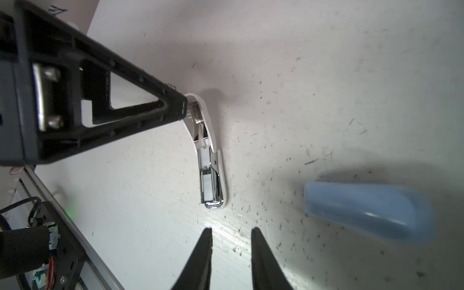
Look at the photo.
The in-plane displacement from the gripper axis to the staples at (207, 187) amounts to 21 mm left and 21 mm down.
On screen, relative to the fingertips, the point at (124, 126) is higher.
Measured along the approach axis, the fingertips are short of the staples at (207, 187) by 63 mm.
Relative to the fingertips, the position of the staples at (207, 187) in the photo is higher.
